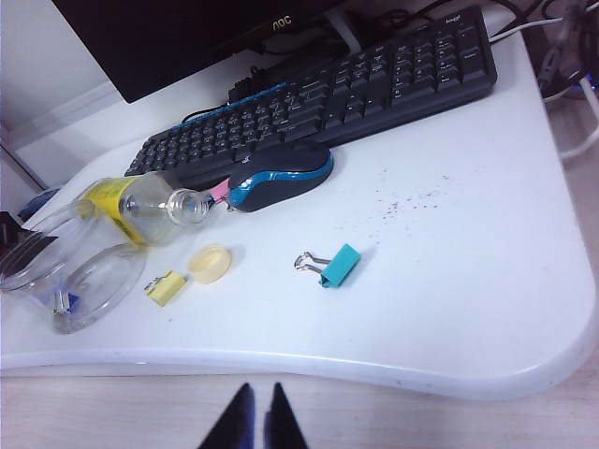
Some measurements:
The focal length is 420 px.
Operator: If you push the pale yellow disc sideways from its left side, as seen from the camera, does it move away from the gripper or toward the gripper?
Robot: toward the gripper
Operator: If the pale yellow disc slid straight toward the gripper, which way would it move across this image, left or right?
Robot: right
